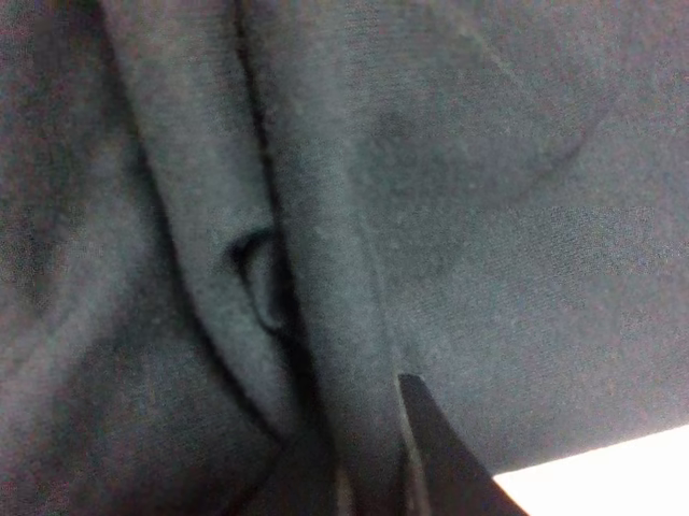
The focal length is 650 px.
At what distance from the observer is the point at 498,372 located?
0.421ft

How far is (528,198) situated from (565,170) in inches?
0.42

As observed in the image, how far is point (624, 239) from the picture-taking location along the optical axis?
137mm

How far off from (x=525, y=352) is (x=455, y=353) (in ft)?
0.050

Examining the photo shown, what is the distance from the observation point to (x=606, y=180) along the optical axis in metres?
0.135

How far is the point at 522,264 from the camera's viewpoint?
0.425 ft

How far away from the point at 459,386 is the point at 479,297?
1.8 cm

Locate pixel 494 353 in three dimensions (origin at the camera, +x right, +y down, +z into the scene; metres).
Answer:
(0.029, 0.018, 0.128)

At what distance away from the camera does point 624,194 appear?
13.7cm

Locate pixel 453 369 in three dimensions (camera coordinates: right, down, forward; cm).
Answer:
(2.0, 2.1, 12.5)

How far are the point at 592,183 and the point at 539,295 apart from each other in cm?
2.6

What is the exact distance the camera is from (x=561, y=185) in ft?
0.434

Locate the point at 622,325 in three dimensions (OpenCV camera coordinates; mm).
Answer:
(57, 14, 137)

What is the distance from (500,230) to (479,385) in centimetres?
3.0

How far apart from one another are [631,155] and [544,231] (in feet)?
0.087

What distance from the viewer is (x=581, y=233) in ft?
0.438

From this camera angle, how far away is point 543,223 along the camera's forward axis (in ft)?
0.429

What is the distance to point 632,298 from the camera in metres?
0.138
